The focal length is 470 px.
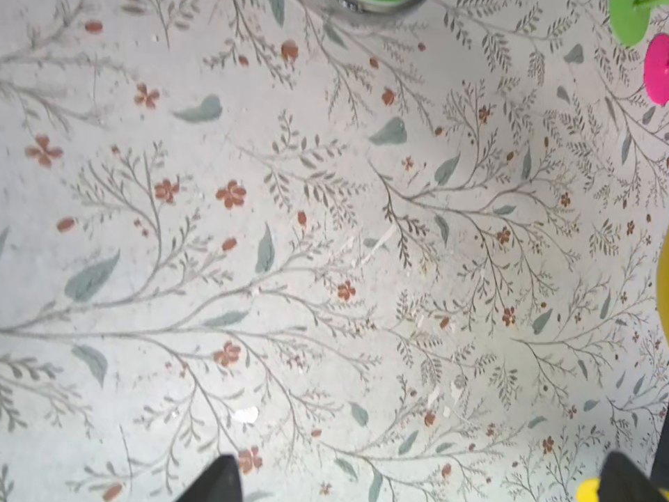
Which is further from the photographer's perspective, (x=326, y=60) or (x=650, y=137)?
(x=650, y=137)

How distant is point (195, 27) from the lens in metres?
0.281

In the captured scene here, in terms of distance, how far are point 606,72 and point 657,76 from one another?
0.094m

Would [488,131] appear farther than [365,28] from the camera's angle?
Yes

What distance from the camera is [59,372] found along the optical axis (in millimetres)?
288

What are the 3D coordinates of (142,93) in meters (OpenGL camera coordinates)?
(-0.103, 0.082, -0.277)

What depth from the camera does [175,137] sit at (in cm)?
28.8

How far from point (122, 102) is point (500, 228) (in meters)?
0.302

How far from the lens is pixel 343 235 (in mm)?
344

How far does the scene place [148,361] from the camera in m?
0.305

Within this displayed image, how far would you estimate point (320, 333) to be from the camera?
351 millimetres

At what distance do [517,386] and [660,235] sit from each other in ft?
0.919

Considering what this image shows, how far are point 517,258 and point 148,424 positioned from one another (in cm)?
31.7

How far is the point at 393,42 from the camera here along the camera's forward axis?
0.333 metres

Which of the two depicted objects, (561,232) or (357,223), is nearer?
(357,223)

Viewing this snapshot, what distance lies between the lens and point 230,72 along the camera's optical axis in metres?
0.293

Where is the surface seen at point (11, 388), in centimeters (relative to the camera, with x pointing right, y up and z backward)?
(-16.1, -6.4, -28.0)

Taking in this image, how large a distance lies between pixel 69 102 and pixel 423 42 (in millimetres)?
229

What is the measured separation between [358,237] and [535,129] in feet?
0.669

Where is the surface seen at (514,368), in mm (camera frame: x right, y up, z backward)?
(179, -108, -448)

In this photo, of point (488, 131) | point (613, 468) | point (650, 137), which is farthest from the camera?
point (650, 137)

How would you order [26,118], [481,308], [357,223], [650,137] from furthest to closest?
1. [650,137]
2. [481,308]
3. [357,223]
4. [26,118]

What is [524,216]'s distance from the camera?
1.381 ft
